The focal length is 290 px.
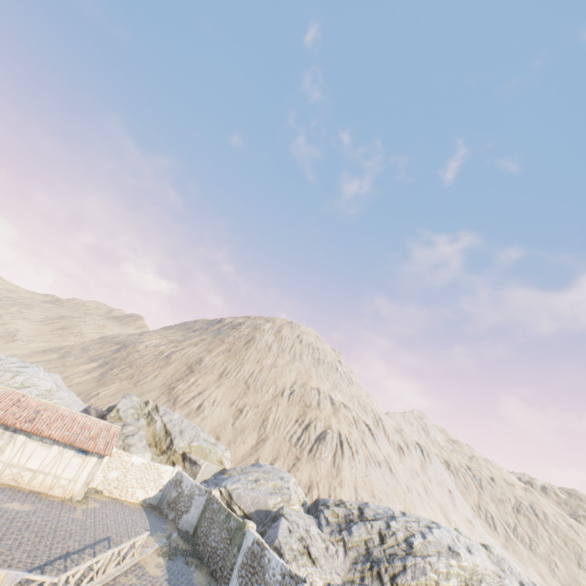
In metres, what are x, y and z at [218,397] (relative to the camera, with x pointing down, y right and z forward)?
(20.36, -14.49, 56.91)

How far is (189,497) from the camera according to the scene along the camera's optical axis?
2322cm

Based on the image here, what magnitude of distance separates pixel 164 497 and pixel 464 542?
2353cm

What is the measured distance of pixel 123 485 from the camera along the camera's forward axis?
77.4 ft

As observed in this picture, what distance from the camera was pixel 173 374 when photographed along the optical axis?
6209cm

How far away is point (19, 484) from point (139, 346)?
195 feet

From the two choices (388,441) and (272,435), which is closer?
(272,435)

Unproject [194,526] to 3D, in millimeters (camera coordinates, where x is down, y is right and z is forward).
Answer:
(16967, -7139, 21250)

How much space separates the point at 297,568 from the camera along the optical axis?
15.7m

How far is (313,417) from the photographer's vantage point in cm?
5800

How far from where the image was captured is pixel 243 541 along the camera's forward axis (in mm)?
16266

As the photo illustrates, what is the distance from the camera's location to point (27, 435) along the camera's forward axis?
19.1 metres

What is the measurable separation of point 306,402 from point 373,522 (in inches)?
1703

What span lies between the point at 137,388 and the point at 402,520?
5001cm

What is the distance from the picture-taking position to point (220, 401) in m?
56.3

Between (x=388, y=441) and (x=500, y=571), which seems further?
(x=388, y=441)

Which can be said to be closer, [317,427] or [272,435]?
[272,435]

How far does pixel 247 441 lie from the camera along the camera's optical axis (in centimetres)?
4791

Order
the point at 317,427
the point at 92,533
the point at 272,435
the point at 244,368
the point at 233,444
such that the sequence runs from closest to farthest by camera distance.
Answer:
the point at 92,533
the point at 233,444
the point at 272,435
the point at 317,427
the point at 244,368

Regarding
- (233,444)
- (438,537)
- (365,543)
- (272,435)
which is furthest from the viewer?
(272,435)

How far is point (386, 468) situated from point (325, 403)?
16894mm

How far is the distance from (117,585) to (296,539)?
372 inches

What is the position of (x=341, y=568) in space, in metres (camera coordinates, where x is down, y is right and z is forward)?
(16.05, 2.86, 17.09)
